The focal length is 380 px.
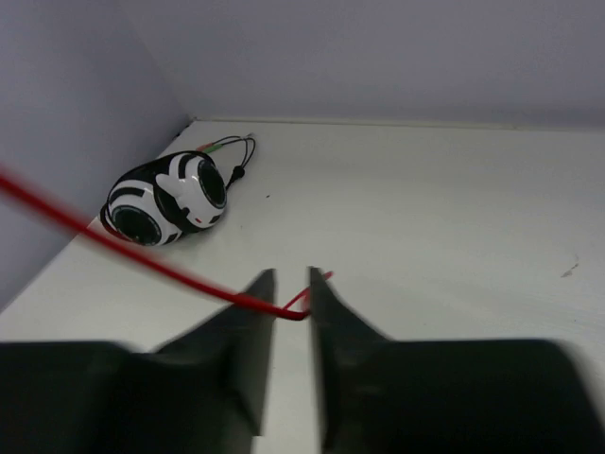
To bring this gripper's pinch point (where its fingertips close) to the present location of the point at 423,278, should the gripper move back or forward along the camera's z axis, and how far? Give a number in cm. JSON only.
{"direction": "forward", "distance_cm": 19.2}

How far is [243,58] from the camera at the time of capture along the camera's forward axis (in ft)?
1.927

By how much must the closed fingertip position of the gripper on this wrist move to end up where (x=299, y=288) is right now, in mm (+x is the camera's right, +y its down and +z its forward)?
(0, 41, 232)

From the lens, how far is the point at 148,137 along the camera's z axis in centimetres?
73.7

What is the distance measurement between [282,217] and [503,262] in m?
0.249

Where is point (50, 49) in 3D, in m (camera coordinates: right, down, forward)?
(-0.398, -0.282, 0.579)

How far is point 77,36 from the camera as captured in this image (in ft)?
1.989

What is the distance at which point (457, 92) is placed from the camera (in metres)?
0.458

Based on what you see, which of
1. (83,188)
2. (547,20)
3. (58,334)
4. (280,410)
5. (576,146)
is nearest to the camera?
(280,410)

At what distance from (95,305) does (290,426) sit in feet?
1.038

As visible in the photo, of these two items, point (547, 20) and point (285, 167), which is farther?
point (285, 167)

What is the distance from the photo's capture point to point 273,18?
508 mm

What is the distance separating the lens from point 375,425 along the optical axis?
29 millimetres

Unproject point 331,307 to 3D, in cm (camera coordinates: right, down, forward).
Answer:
(0.7, 2.1, 10.1)

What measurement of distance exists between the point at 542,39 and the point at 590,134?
0.112 m

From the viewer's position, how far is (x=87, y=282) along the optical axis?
0.508m

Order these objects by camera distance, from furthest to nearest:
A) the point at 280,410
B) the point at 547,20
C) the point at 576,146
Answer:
the point at 576,146 → the point at 547,20 → the point at 280,410

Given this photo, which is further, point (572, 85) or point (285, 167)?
point (285, 167)

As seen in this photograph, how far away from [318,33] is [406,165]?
21.3 centimetres

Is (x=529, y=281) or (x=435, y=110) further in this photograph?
(x=435, y=110)

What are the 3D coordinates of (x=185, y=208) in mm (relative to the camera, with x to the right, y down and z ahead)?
(-139, -25, 436)

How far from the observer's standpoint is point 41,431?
0.095 feet

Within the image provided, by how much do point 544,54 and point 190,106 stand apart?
0.612 m

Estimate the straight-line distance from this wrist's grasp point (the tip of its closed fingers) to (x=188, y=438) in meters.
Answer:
0.101

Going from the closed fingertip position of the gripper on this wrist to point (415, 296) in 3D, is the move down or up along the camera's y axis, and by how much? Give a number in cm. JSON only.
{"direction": "down", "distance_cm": 4.0}

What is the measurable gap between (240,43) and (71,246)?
0.413 m

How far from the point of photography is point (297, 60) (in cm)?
54.0
